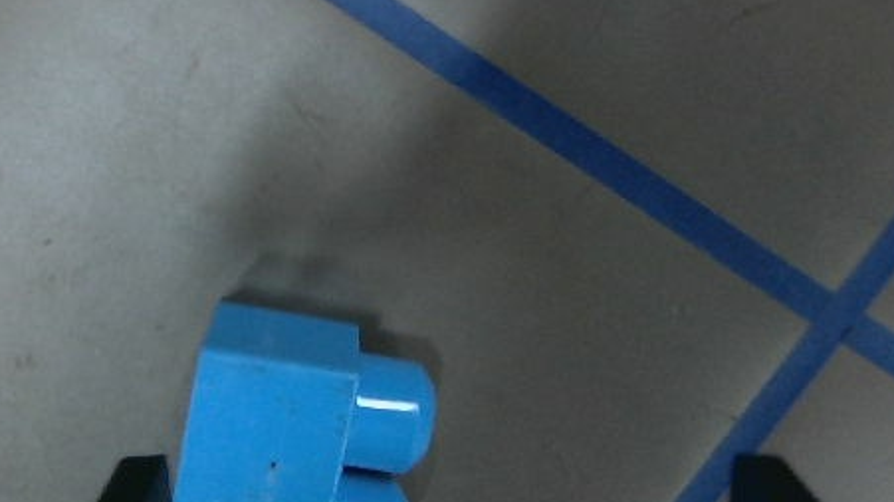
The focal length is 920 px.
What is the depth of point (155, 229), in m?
0.236
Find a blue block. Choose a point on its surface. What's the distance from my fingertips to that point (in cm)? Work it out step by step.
Where the fingertips would meet: at (457, 468), depth ≈ 16.0 cm
Blue block: at (304, 423), depth ≈ 21.3 cm
Ahead = object depth - fingertip depth = 21.3 - 16.0 = 5.3 cm
Right of the fingertips ≈ -3.1 cm
Down from the fingertips ≈ 0.9 cm
Total distance = sqrt(ahead^2 + right^2 + down^2) = sqrt(5.3^2 + (-3.1)^2 + 0.9^2) = 6.2 cm
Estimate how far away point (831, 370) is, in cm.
24.8
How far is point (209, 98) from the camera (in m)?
0.230
